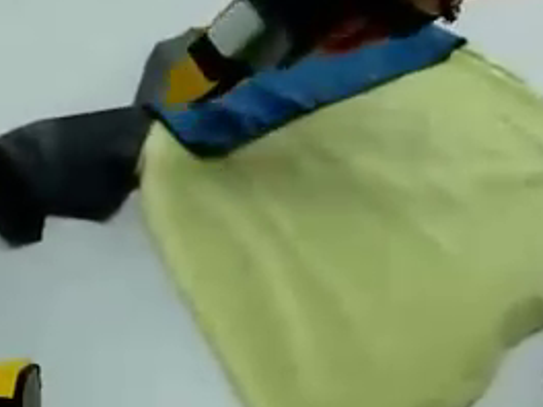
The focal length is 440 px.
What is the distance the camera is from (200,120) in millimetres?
343

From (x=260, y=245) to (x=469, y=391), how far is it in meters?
0.151

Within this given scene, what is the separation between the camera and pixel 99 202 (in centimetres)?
29.9

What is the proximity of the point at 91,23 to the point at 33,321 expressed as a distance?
423 millimetres

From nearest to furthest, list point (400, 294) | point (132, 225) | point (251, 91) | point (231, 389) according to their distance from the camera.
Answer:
point (231, 389), point (400, 294), point (132, 225), point (251, 91)

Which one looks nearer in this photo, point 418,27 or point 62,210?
point 418,27

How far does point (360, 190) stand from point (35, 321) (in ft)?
0.765

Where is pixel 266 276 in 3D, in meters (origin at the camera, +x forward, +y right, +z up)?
(0.255, -0.003, -0.043)

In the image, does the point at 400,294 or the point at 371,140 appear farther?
the point at 371,140

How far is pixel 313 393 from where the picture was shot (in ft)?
0.677

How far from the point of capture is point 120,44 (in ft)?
1.516

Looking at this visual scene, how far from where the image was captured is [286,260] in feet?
0.859

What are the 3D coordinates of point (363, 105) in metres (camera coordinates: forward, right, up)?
(0.351, 0.076, 0.081)

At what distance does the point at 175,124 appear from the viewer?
1.116 ft

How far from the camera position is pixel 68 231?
0.947 ft

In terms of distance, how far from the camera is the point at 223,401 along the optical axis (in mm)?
209

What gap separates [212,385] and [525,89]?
1.208ft

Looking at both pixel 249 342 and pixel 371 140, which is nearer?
pixel 249 342

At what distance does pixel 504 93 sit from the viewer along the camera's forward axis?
0.354 metres

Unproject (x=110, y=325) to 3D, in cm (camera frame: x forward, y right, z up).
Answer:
(24.1, -9.6, -7.4)

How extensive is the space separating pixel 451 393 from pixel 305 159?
188mm

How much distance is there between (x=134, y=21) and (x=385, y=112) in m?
0.345

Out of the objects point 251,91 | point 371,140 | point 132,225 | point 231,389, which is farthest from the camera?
point 251,91
